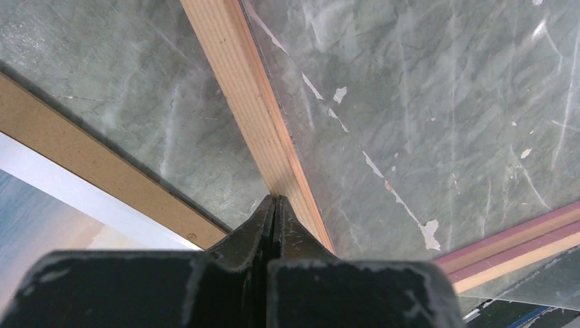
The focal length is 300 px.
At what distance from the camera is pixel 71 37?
0.391ft

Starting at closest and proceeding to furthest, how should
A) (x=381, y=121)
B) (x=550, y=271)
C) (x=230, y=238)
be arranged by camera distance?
1. (x=230, y=238)
2. (x=381, y=121)
3. (x=550, y=271)

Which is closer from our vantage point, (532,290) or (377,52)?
(377,52)

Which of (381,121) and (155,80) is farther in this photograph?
(381,121)

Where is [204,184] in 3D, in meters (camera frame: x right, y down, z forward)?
(-0.046, 0.010, 0.161)

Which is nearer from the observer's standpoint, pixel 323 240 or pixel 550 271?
pixel 323 240

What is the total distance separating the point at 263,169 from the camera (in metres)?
0.140

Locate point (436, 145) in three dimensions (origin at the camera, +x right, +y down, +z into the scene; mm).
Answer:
(89, -12, 179)

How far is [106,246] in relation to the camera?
0.532ft

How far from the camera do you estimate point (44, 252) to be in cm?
15.7

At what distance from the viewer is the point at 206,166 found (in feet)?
0.513

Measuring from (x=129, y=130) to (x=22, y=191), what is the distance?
0.192 ft

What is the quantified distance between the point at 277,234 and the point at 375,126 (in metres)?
0.098

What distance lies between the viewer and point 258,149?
0.443ft

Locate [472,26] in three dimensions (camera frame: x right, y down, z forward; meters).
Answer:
(0.094, -0.071, 0.149)

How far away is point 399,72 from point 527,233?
0.577 ft

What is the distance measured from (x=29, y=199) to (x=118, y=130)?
5.6cm

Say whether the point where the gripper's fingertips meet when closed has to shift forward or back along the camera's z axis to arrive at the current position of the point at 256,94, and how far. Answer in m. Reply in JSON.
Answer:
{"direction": "back", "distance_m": 0.026}

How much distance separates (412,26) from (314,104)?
0.061 metres

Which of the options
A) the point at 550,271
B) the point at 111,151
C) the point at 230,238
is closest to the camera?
the point at 230,238

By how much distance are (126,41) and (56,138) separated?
0.180 feet

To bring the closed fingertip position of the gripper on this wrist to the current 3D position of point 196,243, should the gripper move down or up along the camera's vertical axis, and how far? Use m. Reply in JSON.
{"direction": "down", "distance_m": 0.028}

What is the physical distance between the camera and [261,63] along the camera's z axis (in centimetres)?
13.4

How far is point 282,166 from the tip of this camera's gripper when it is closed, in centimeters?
1.9

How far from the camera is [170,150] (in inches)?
5.86

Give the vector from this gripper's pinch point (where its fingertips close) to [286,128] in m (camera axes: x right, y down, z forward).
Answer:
(0.005, -0.036, 0.002)

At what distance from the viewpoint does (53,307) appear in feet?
0.099
